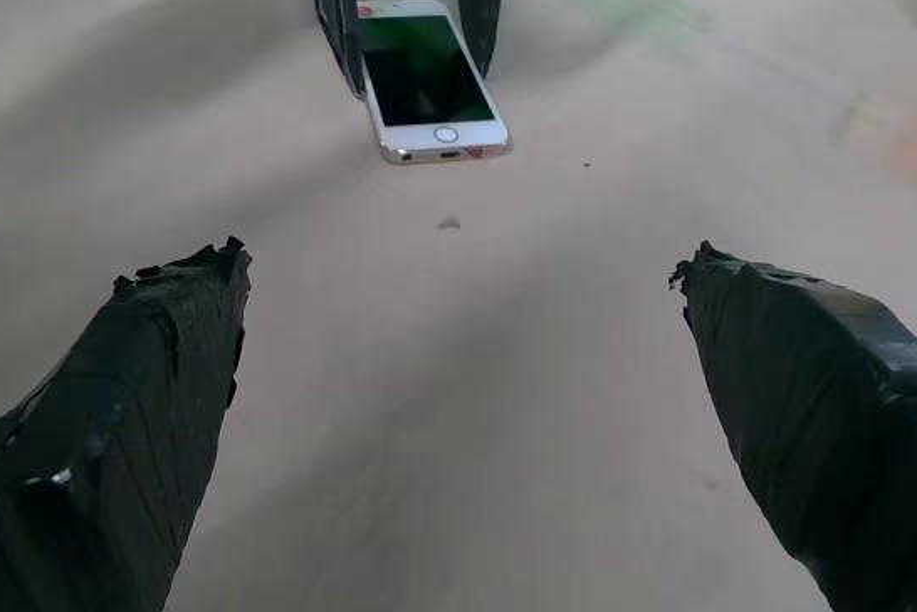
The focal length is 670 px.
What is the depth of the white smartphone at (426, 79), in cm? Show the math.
True span ~ 5.1 cm
Opposite edges: (367, 85), (479, 74)
Apparent span = sqrt((479 - 367)**2 + (85 - 74)**2) = 113 px
Distance from the camera = focal length * true span / apparent span = 670 * 5.1 / 113 = 30.2 cm
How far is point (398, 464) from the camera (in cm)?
18.7
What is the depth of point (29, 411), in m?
0.060
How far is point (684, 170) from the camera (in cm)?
26.4
